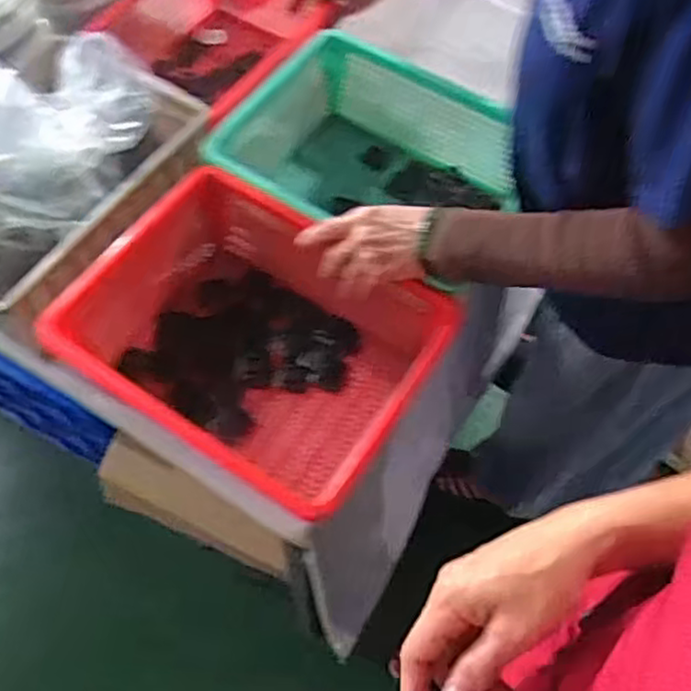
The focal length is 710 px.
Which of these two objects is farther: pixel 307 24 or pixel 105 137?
pixel 307 24

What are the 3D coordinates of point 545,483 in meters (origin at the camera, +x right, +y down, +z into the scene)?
(0.311, 0.215, 1.111)

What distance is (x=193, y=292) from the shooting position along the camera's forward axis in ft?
2.42

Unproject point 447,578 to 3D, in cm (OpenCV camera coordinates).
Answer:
(5.5, 12.7, 38.9)

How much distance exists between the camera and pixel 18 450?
143.0 centimetres

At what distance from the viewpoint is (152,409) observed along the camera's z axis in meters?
0.57

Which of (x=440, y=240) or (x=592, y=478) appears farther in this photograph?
(x=592, y=478)

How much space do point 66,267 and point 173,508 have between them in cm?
52.4

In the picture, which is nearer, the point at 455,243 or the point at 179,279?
the point at 455,243

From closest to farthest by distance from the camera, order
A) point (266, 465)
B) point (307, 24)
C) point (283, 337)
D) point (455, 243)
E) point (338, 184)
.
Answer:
point (455, 243), point (266, 465), point (283, 337), point (338, 184), point (307, 24)

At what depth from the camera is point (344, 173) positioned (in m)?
0.82

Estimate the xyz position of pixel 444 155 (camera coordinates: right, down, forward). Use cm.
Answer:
(11.7, -22.4, 84.2)

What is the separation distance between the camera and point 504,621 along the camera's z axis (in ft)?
1.21

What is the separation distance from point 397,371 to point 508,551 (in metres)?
0.35

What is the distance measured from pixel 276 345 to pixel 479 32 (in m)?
0.60

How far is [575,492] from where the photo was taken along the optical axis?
41.83 inches

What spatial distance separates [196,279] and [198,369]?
0.337 feet

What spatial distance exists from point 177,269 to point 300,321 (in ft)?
0.49

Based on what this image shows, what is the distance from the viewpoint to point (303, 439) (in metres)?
0.68

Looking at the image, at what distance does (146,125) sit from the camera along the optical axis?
712mm

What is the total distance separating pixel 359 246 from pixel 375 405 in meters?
0.16

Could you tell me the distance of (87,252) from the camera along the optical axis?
670 millimetres

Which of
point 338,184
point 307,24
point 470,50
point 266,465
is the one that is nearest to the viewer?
point 266,465
